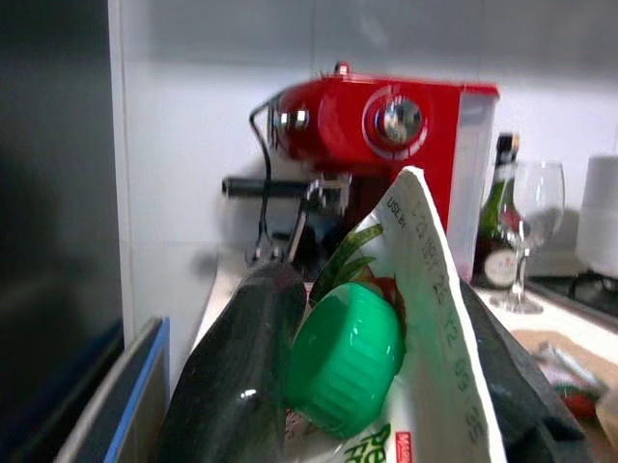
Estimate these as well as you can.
Distance from camera: which is greater, point (284, 240) or the green screw cap at (345, 360)? point (284, 240)
Which object lies further away from the lens, point (93, 400) or point (411, 260)? point (93, 400)
depth from camera for point (154, 270)
In mm, please. 615
